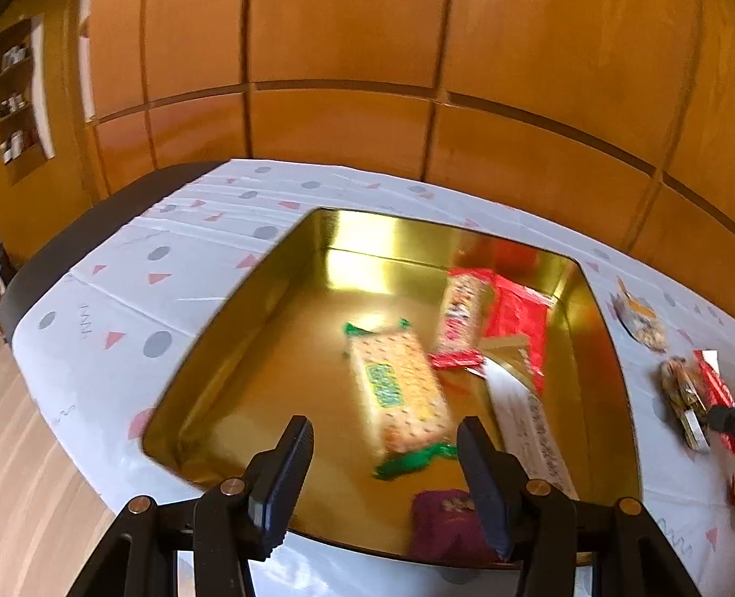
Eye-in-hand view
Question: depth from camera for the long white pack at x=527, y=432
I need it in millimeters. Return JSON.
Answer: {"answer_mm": 180}

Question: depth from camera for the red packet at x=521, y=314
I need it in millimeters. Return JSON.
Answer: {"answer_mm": 265}

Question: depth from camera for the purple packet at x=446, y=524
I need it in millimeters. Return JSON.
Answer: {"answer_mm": 126}

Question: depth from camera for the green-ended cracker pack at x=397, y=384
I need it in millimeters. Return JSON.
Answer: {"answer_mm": 203}

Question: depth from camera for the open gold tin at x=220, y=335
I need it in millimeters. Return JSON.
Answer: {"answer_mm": 212}

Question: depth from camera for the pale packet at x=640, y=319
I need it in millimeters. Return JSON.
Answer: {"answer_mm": 255}

